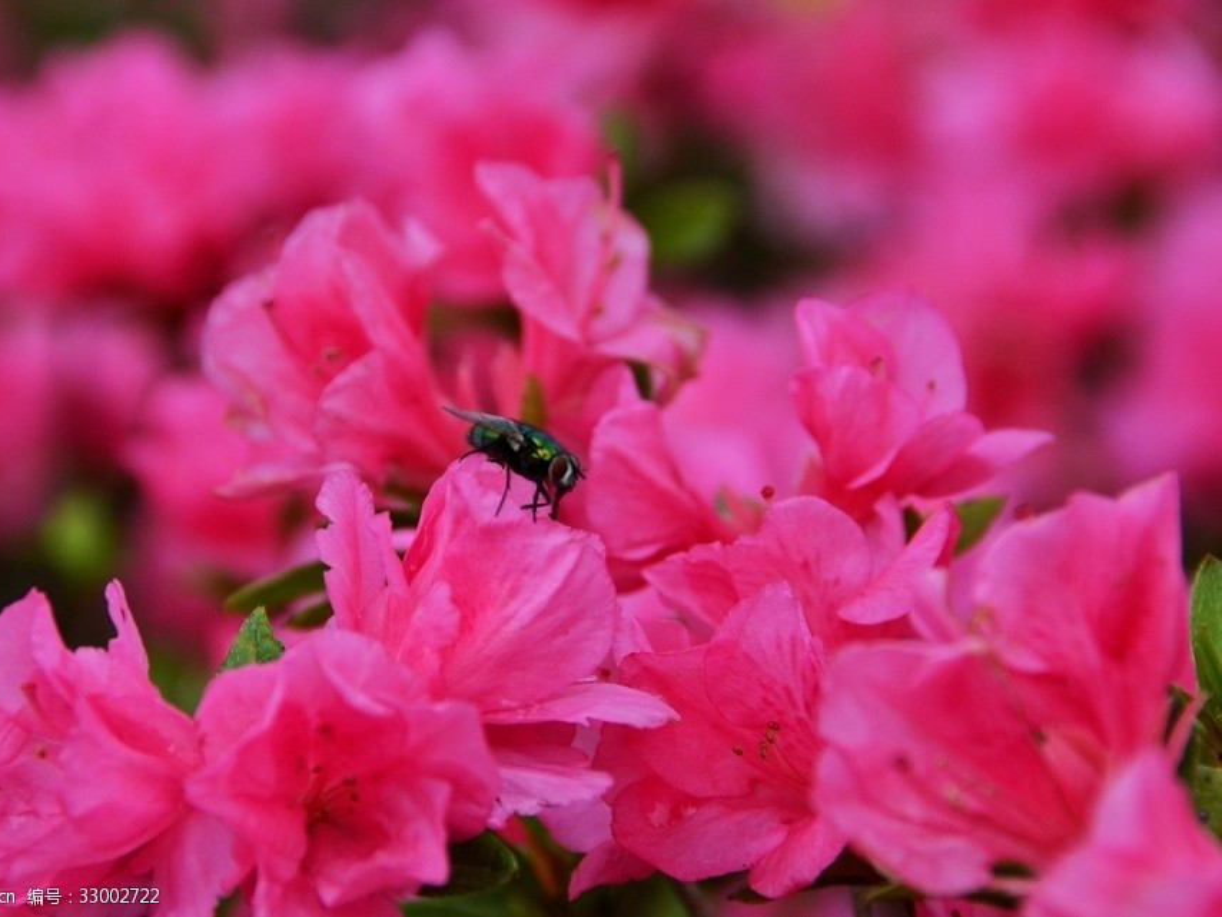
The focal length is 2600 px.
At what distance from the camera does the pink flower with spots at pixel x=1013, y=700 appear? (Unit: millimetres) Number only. 162
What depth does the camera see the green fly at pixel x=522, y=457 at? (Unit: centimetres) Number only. 18.8
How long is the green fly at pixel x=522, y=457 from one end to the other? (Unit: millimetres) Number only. 11
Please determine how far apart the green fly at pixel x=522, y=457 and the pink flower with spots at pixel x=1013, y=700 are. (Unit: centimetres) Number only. 4.3
